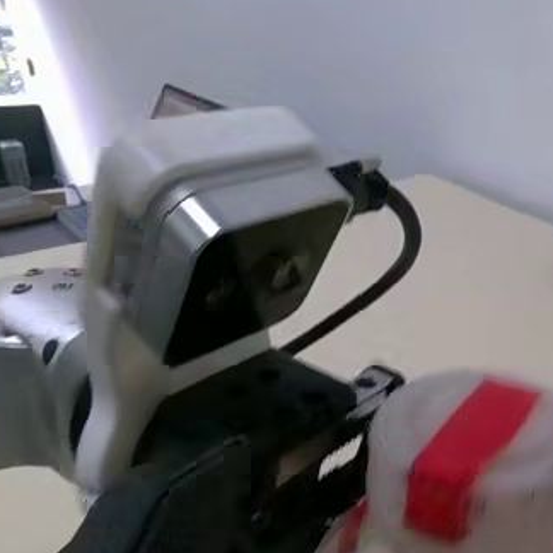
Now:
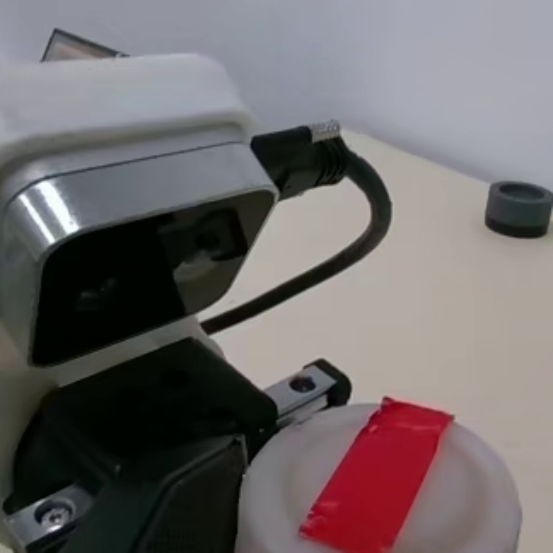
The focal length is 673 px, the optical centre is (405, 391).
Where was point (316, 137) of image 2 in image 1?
moved
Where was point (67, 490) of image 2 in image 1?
out of view
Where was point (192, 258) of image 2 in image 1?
moved
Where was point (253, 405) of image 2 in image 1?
moved
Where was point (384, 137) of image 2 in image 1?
[470, 185]
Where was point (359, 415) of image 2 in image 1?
moved
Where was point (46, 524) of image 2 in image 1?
out of view
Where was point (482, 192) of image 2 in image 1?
out of view
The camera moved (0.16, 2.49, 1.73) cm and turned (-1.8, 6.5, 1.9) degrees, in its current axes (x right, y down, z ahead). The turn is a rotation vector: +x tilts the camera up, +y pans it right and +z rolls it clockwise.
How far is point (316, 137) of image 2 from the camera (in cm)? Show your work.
Same point in image 1: it moved, so can't triangulate
Depth ≈ 13.5 cm
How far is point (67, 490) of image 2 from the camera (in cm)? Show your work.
Same point in image 1: out of view, so can't triangulate
Depth ≈ 13.0 cm
